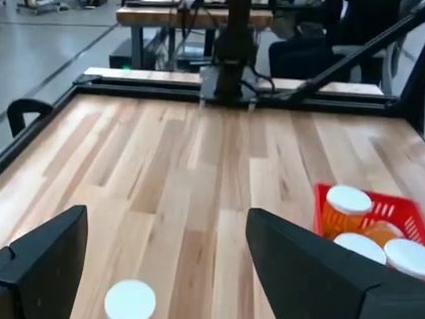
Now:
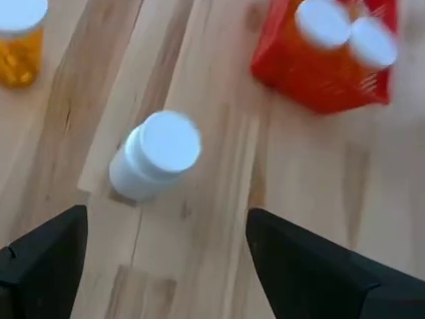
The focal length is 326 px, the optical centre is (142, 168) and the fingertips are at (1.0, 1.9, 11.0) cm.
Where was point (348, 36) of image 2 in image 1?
[385, 259]
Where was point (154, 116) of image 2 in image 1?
out of view
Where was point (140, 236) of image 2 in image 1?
out of view
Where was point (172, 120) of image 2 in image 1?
out of view
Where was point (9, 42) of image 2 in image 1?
out of view
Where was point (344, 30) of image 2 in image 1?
[380, 255]
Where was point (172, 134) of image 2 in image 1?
out of view
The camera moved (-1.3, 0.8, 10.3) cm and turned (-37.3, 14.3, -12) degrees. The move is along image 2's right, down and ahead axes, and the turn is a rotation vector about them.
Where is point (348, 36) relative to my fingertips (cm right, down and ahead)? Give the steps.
Match in image 1: (385, 259)
Lens distortion: small
With the camera's turn undone = (385, 259) rotated by (37.3, -14.3, 12) degrees = (276, 77)
Parallax in x = 276 - 348 = -72 px
Pixels from centre = 276 - 142 = 134 px
Depth = (focal length * move right - pixels from centre * move ahead) / parallax = (326 * (-1.3) - 134 * 10.3) / (-72) = (-423.8 - 1380.2) / (-72) = -1804 / (-72) = 25.1 cm
Right of the camera ≈ 16.1 cm
Down from the camera ≈ -10.2 cm
Offset = (right, down, depth) - fingertips = (16.1, -10.2, 25.1) - (1.0, 1.9, 11.0) = (15.1, -12.1, 14.1) cm
Between the fingers? no
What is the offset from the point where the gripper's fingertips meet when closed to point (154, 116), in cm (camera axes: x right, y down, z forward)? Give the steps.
Match in image 1: out of view, so can't triangulate
Depth by eye ≈ 17.8 cm
Right of the camera = (x - centre x) * depth / focal length = (154 - 142) * 17.8 / 326 = 0.7 cm
Down from the camera = (y - centre y) * depth / focal length = (116 - 168) * 17.8 / 326 = -2.8 cm
Offset = (right, down, depth) - fingertips = (0.7, -2.8, 17.8) - (1.0, 1.9, 11.0) = (-0.3, -4.7, 6.8) cm
Between the fingers? no
